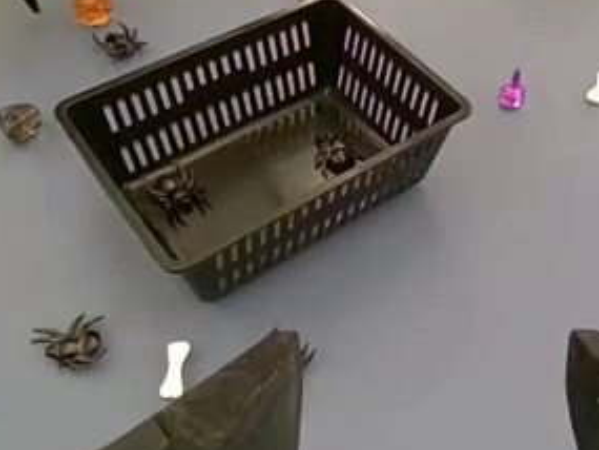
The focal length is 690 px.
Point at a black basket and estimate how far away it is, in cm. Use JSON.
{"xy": [257, 131], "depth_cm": 36.8}
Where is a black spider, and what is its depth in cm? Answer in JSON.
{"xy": [68, 337], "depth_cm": 29.1}
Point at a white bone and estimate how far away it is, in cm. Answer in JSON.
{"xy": [177, 369], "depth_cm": 28.5}
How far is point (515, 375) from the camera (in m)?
0.293
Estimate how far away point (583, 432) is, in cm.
10.3
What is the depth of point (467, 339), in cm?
30.2
